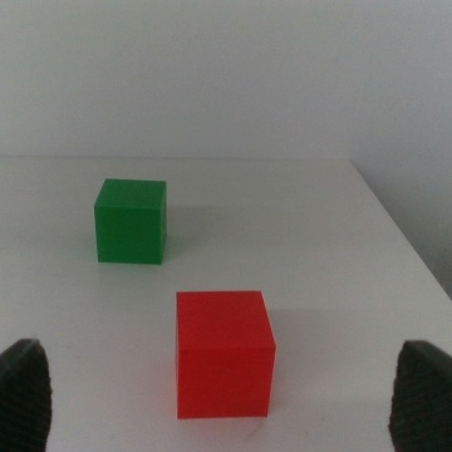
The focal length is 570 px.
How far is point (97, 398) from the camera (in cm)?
32.1
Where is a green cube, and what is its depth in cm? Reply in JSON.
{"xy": [131, 220], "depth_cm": 42.8}
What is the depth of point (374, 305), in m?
0.403
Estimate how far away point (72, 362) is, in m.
0.346
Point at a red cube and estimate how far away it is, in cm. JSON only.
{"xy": [224, 354], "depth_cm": 28.6}
